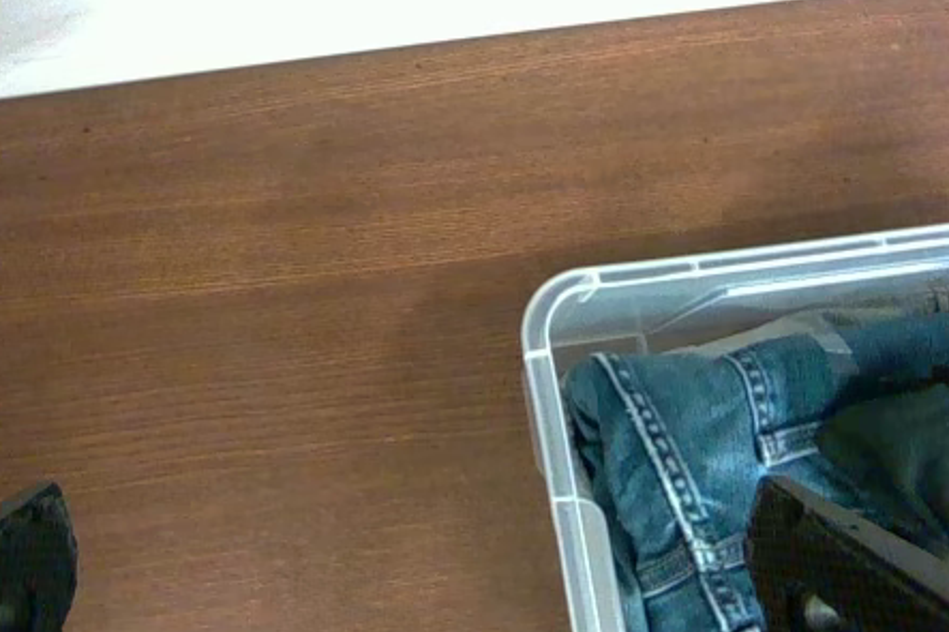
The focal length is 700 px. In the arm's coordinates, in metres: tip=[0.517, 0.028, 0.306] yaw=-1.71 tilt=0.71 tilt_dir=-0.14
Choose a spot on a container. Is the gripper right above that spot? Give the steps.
Container: at (658, 305)
Where the gripper would land: (410, 465)
Error right in the picture ≈ 0.118 m
Error up in the picture ≈ 0.076 m
Picture right, in the arm's axes = (cos(yaw), sin(yaw)) = (cos(-1.71), sin(-1.71)) = (-0.139, -0.990)
Picture up, in the arm's axes = (-sin(yaw), cos(yaw)) = (0.990, -0.139)
Move = error right × picture right + error up × picture up = 0.118 × (-0.139, -0.990) + 0.076 × (0.990, -0.139) = (0.059, -0.127) m
Goal = tip + move = (0.517, 0.028) + (0.059, -0.127) = (0.576, -0.099) m
Distance to move = √(0.059² + (-0.127)²) = 0.140 m
Lined up (within 0.02 m)? 0.140 ≥ 0.02, so no
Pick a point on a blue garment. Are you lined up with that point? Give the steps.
Blue garment: at (697, 423)
Where the gripper would land: (410, 465)
Error right in the picture ≈ 0.125 m
Error up in the picture ≈ 0.021 m
Picture right, in the arm's axes = (cos(yaw), sin(yaw)) = (cos(-1.71), sin(-1.71)) = (-0.139, -0.990)
Picture up, in the arm's axes = (-sin(yaw), cos(yaw)) = (0.990, -0.139)
Move = error right × picture right + error up × picture up = 0.125 × (-0.139, -0.990) + 0.021 × (0.990, -0.139) = (0.003, -0.127) m
Goal = tip + move = (0.517, 0.028) + (0.003, -0.127) = (0.520, -0.099) m
Distance to move = √(0.003² + (-0.127)²) = 0.127 m
Lined up (within 0.02 m)? 0.127 ≥ 0.02, so no
